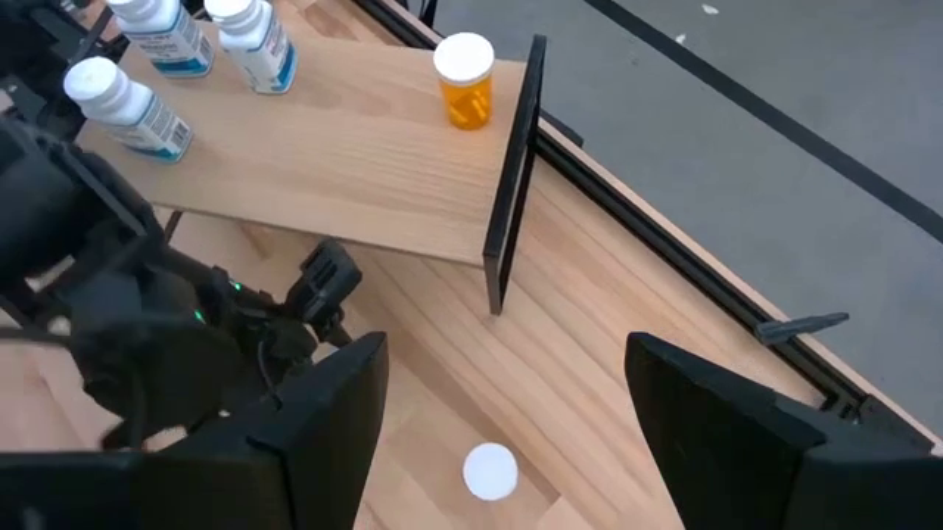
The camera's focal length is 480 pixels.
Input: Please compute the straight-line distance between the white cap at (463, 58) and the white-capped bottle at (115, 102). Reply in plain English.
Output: A string stretched from the white cap at (463, 58) to the white-capped bottle at (115, 102) would measure 26.6 cm.
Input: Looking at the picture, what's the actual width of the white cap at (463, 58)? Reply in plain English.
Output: The white cap at (463, 58) is approximately 4.5 cm in width.
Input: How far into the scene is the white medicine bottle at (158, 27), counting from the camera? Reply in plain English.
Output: The estimated depth of the white medicine bottle at (158, 27) from the camera is 40.1 cm.
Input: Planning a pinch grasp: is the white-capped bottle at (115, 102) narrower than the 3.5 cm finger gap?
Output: no
